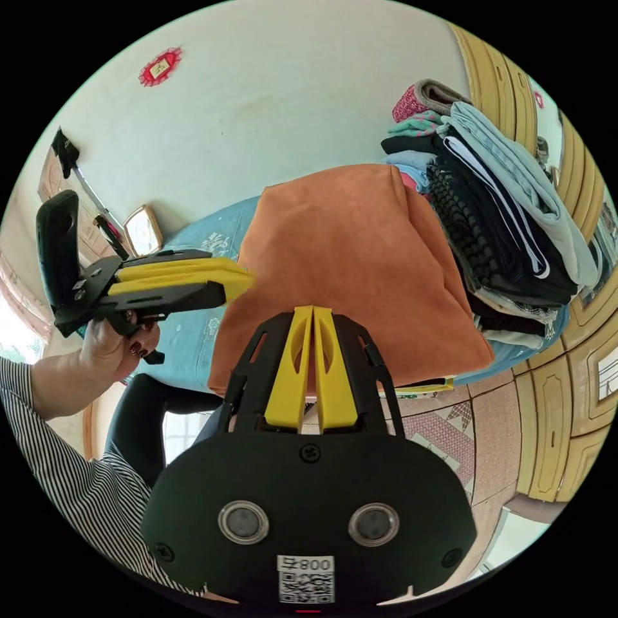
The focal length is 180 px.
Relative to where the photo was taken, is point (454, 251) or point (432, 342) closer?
point (432, 342)

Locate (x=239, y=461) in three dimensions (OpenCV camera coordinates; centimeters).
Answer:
(-2.1, 4.4, 4.1)

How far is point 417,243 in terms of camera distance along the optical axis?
0.217 metres

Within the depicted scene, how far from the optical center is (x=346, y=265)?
9.09 inches

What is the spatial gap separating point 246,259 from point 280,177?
1.019 metres

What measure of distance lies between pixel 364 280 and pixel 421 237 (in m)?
0.143

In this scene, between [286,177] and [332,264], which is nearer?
[332,264]

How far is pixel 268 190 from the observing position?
0.377m

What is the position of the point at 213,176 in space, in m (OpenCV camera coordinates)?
(-0.640, -0.892, 0.868)

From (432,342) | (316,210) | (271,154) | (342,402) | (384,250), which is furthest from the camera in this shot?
(271,154)

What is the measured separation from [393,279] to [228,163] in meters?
1.239

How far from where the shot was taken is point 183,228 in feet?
3.672

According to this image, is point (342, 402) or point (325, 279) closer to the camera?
point (342, 402)

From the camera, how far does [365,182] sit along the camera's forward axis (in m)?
0.286

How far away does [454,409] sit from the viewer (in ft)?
2.449

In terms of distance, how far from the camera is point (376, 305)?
0.669 ft

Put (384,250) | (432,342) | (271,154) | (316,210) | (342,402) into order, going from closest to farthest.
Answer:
(342,402) → (432,342) → (384,250) → (316,210) → (271,154)

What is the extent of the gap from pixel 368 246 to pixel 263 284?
0.154 m

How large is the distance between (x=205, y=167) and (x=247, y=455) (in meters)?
1.401

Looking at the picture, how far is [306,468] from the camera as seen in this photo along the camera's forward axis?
40 mm

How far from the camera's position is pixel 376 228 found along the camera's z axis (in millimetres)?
242

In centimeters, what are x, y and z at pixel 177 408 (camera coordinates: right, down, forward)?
(-60.1, 42.3, 60.6)

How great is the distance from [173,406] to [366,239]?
0.927 m
